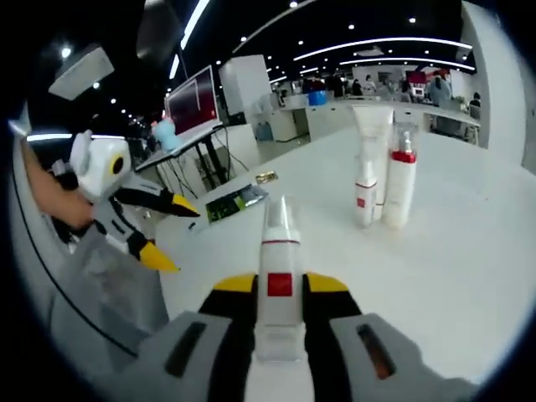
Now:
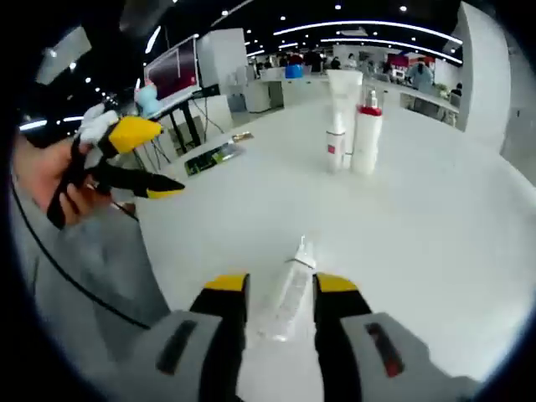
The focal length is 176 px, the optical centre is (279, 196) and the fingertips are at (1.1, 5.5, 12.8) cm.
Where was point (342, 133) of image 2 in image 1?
[372, 185]
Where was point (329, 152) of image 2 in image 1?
[359, 206]
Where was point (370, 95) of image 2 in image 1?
[403, 136]
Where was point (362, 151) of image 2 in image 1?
[395, 202]
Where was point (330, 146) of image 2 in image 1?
[360, 199]
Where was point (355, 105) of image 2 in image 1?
[386, 149]
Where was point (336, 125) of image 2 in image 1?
[365, 174]
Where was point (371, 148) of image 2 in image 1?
[405, 199]
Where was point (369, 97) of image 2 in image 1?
[402, 140]
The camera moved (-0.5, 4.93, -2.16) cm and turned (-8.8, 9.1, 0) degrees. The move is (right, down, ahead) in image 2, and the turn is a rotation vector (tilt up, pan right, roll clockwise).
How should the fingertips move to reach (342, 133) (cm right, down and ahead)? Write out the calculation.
Match in image 1: (372, 185)
Lens distortion: too large to triangulate
Depth by eye ≈ 25.8 cm
Right of the camera ≈ 10.0 cm
Down from the camera ≈ -10.1 cm
From the fingertips = (right, down, depth) − fingertips = (10.0, -10.1, 25.8) − (1.1, 5.5, 12.8) = (8.9, -15.6, 13.0) cm
If I closed now, would that point be between the fingertips? no
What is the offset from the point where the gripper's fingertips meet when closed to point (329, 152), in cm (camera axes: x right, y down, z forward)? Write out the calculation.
Match in image 1: (359, 206)
Lens distortion: too large to triangulate
Depth by eye ≈ 28.8 cm
Right of the camera ≈ 8.5 cm
Down from the camera ≈ -7.5 cm
From the fingertips = (right, down, depth) − fingertips = (8.5, -7.5, 28.8) − (1.1, 5.5, 12.8) = (7.4, -13.0, 16.0) cm
If I closed now, would that point be between the fingertips? no
